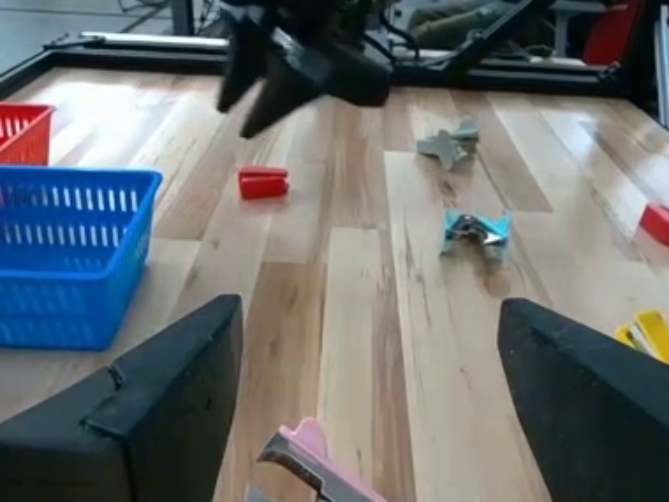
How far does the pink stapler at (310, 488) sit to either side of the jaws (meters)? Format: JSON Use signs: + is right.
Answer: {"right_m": -0.016}
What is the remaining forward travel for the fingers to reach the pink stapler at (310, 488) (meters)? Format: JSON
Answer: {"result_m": 0.095}
